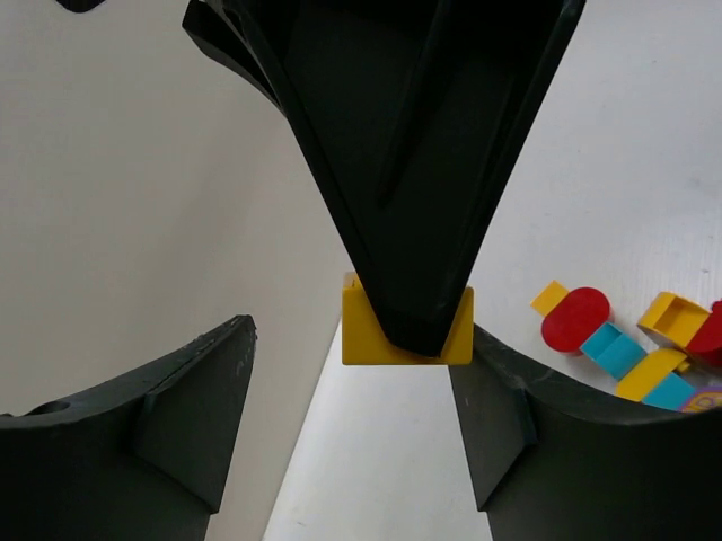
Input: How long is the small red lego brick at (582, 310)? [cm]
Output: 6.2 centimetres
Input: Hey, how wide's the small red lego brick at (582, 310)? [cm]
Output: 3.6 centimetres
Input: Tell me the distance between the camera and the small red lego brick at (582, 310). [cm]
Output: 37.2 centimetres
